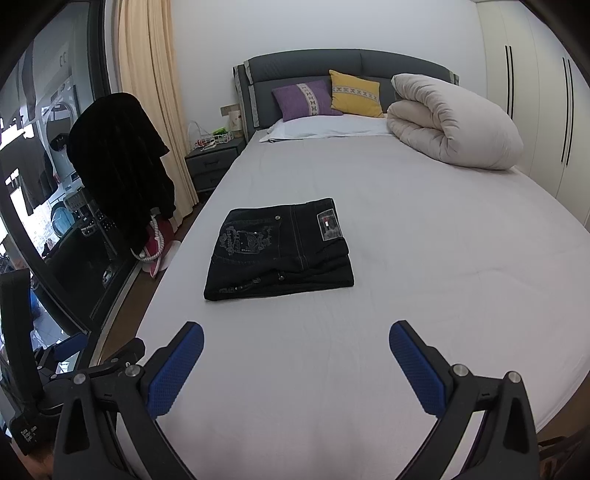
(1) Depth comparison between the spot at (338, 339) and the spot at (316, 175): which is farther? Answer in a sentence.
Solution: It would be the spot at (316, 175).
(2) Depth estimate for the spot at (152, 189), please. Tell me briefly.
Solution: Around 119.8 cm.
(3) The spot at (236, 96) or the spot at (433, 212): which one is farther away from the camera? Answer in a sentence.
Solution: The spot at (236, 96) is further.
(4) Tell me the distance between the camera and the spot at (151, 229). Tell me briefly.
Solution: Roughly 131.6 cm from the viewpoint.
